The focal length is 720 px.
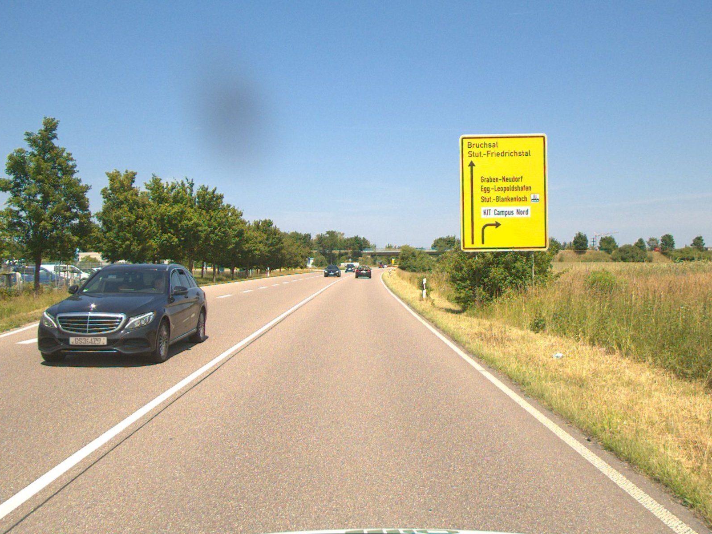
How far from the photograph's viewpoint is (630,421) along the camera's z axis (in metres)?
6.71

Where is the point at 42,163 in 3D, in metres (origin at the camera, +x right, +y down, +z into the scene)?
(-15.01, -4.75, 34.58)

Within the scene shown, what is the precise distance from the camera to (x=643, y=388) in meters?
8.71

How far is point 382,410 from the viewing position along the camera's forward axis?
763 centimetres

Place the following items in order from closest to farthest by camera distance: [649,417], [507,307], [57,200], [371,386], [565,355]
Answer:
[649,417] → [371,386] → [565,355] → [507,307] → [57,200]

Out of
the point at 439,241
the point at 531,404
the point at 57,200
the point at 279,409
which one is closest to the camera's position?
the point at 279,409

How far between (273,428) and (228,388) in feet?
7.09

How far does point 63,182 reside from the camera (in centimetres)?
3446

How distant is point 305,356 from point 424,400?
13.2ft

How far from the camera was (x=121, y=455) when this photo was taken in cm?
569

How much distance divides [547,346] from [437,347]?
6.58 feet

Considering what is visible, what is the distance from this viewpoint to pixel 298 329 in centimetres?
1665

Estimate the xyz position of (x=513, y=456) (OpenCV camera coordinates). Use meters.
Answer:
(1.29, 1.48, 5.89)

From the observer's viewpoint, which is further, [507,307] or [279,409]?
[507,307]

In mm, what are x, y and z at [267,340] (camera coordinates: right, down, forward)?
(-1752, 1380, 14235)

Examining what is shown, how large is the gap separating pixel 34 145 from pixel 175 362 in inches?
1096

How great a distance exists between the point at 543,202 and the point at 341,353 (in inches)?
490

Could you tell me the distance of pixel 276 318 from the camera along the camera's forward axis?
63.8 ft

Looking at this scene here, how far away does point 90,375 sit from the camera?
380 inches

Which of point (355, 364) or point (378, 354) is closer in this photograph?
point (355, 364)

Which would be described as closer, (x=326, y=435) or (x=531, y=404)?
(x=326, y=435)

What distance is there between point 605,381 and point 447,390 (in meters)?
2.27

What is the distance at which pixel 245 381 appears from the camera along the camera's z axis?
9348 millimetres
